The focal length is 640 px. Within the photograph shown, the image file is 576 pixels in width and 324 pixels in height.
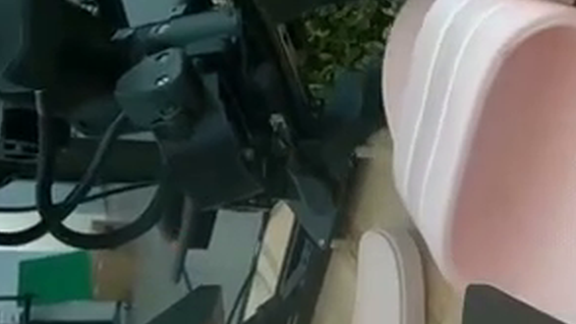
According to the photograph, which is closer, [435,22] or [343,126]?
[435,22]

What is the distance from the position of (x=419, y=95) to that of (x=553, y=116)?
4.7 centimetres

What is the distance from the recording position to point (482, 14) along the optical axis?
20.6 cm

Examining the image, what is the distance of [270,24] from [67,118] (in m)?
0.108

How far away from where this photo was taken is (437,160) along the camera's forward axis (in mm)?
205

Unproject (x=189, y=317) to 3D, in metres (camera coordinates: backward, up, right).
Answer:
(-0.090, -0.022, -0.014)

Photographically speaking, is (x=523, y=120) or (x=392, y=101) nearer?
(x=523, y=120)

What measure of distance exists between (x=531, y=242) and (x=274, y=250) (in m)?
0.680

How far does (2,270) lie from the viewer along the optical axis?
658.6 centimetres

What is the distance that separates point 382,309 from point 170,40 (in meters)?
0.339

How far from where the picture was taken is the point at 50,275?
6708 millimetres

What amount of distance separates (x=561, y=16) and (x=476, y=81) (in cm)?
2.9

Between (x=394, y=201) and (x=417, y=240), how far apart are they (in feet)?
0.181

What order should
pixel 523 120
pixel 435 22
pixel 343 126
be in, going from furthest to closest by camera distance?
pixel 343 126, pixel 435 22, pixel 523 120

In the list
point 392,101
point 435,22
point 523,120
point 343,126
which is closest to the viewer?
point 523,120

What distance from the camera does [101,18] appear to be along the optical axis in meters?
0.317

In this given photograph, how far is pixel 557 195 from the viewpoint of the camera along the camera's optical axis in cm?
19.9

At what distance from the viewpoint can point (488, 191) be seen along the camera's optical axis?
0.650 feet

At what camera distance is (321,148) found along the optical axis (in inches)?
13.50

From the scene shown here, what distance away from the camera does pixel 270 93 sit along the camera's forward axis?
0.321 m

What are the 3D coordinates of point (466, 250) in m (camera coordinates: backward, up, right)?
(-0.203, -0.028, 0.057)

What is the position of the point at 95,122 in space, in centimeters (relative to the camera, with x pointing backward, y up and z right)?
(-31.9, 1.9, -9.6)
